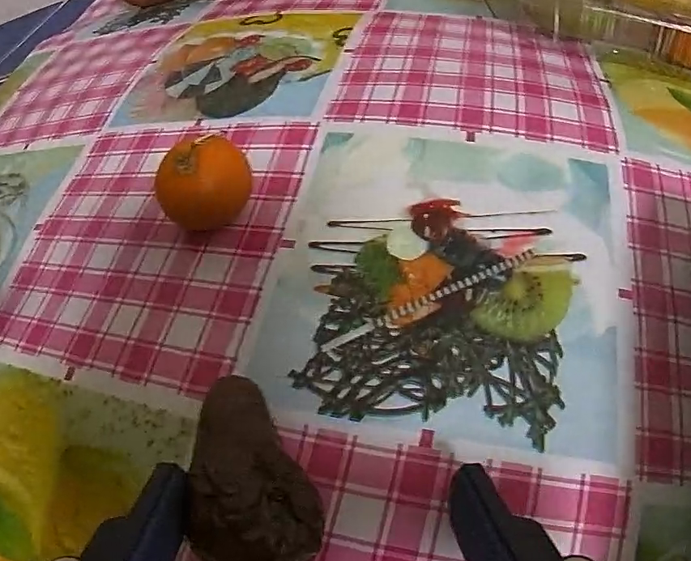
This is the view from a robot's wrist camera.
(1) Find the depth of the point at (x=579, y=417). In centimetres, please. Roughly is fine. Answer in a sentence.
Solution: The point at (x=579, y=417) sits about 13 cm away.
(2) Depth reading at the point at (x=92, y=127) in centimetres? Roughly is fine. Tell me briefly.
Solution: Somewhere near 24 cm.
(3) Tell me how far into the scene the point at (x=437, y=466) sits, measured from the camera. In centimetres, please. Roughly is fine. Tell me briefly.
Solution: Estimated at 12 cm.
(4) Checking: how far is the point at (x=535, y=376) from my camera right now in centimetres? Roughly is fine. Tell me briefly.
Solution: Close to 13 cm.
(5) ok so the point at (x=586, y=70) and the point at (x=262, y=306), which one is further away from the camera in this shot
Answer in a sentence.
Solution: I'd go with the point at (x=586, y=70).
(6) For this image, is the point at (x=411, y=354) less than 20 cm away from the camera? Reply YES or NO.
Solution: YES
